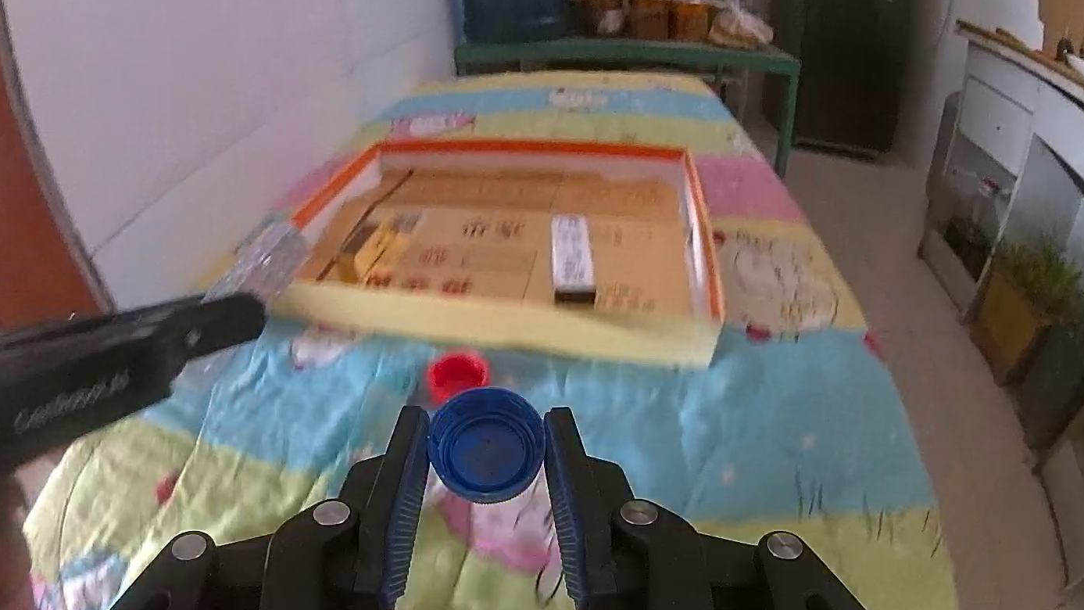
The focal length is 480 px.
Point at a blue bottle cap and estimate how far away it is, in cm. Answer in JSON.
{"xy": [488, 439], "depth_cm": 12.4}
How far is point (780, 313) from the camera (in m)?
0.260
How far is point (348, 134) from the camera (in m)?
0.606
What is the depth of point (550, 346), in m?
0.254
